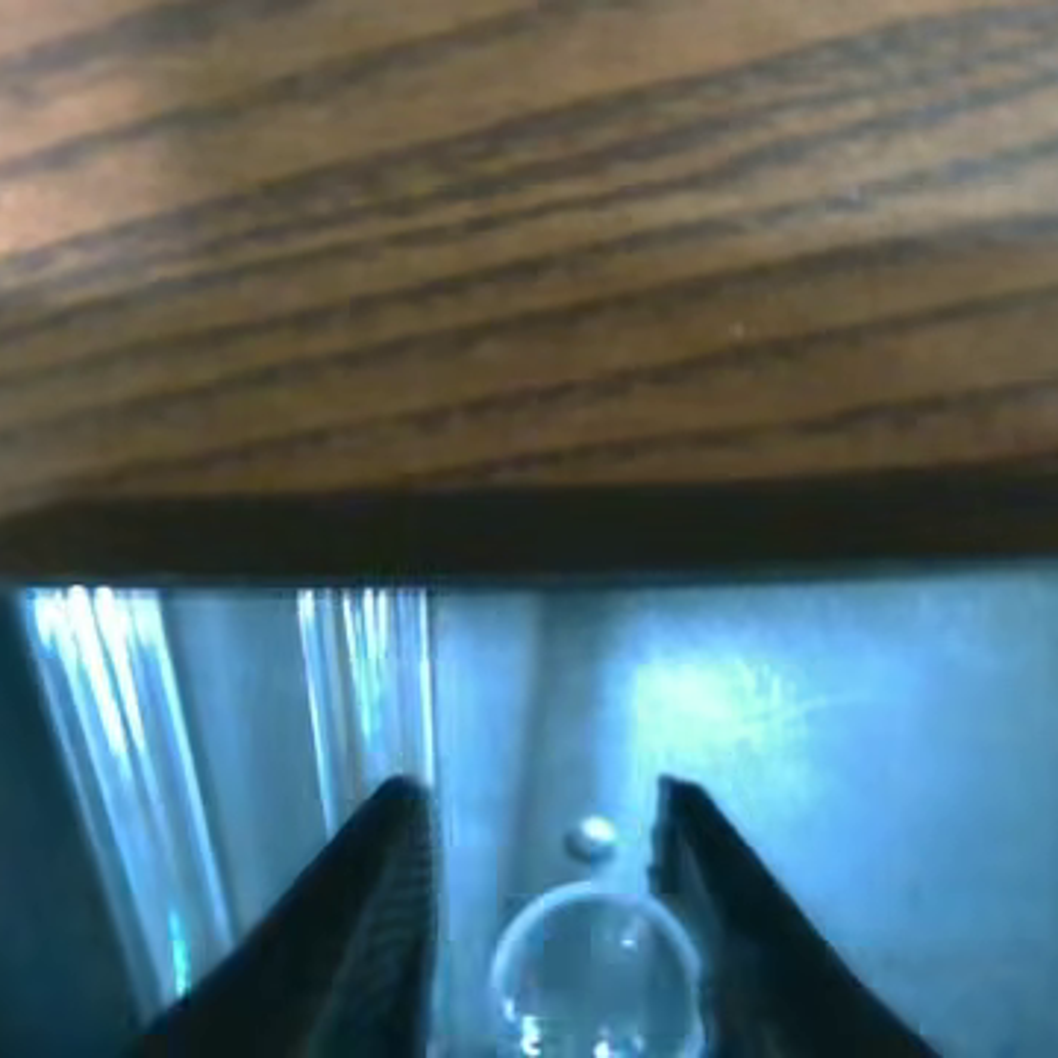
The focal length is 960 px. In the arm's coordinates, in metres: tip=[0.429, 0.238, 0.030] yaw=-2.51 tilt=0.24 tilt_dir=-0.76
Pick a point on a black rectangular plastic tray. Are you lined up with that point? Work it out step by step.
Black rectangular plastic tray: at (868, 636)
Where the gripper would land: (580, 639)
Gap right in the picture ≈ 0.039 m
Gap up in the picture ≈ 0.001 m
Picture right, in the arm's axes = (cos(yaw), sin(yaw)) = (cos(-2.51), sin(-2.51)) = (-0.807, -0.590)
Picture up, in the arm's axes = (-sin(yaw), cos(yaw)) = (0.590, -0.807)
Move = gap right × picture right + gap up × picture up = 0.039 × (-0.807, -0.590) + 0.001 × (0.590, -0.807) = (-0.031, -0.024) m
New position = tip + move = (0.429, 0.238) + (-0.031, -0.024) = (0.398, 0.214) m
Length of the move = √((-0.031)² + (-0.024)²) = 0.039 m
Lined up (within 0.02 m)? 0.039 ≥ 0.02, so no
